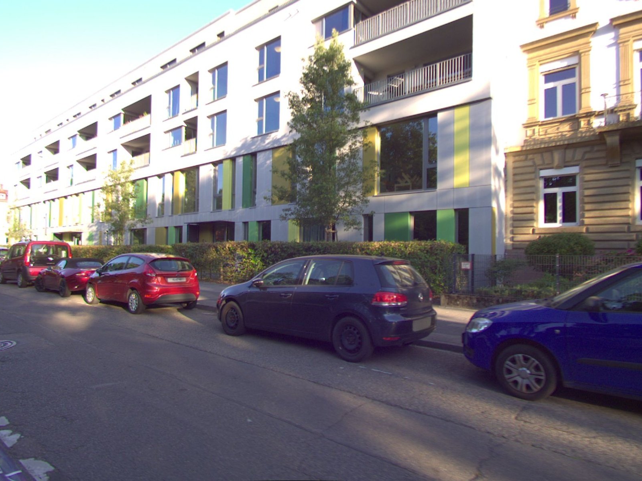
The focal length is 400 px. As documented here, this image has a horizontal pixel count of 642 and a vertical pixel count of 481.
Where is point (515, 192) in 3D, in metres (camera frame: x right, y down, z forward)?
(7.27, -1.76, 15.48)

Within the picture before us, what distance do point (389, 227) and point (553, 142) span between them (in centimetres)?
645

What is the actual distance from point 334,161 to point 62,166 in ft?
125

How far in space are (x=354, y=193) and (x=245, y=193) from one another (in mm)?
9297

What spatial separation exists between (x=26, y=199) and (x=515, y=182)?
179 ft

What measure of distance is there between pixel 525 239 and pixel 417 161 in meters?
6.32

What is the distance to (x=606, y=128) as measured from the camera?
12.9 metres

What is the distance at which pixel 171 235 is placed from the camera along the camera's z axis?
2698 cm

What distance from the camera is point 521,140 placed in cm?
1545

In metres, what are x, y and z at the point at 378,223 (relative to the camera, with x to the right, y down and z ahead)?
(2.42, -0.68, 17.04)

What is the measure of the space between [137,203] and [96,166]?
327 inches

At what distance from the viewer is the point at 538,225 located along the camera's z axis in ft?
49.3

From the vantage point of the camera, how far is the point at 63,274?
12483 mm

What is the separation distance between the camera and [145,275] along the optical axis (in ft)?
30.4

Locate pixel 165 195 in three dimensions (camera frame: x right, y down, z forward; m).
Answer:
(-10.94, -3.10, 27.63)

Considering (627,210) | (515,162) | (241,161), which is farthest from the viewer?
(241,161)

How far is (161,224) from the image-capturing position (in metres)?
27.9

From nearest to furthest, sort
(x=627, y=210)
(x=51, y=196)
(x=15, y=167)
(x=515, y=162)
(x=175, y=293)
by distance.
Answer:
1. (x=175, y=293)
2. (x=627, y=210)
3. (x=515, y=162)
4. (x=51, y=196)
5. (x=15, y=167)

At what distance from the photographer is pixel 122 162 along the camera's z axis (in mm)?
26270

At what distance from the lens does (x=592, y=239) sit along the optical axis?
12.1 metres

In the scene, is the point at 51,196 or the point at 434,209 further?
the point at 51,196

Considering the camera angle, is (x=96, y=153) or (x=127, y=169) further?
(x=96, y=153)
